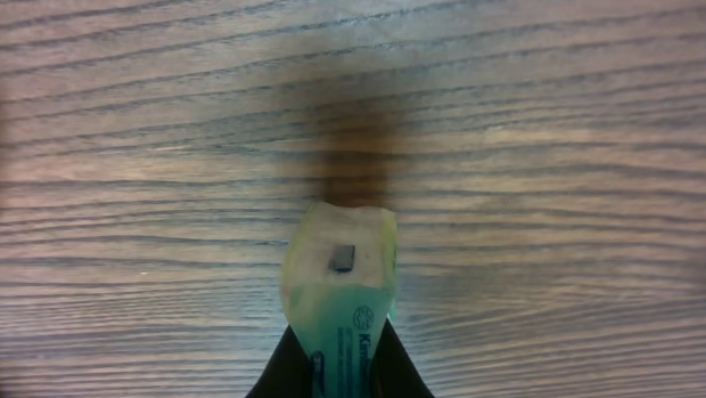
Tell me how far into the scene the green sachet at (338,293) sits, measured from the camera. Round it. About 7 cm.
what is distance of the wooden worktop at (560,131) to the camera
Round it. About 13 cm.
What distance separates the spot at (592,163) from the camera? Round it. About 13 cm.
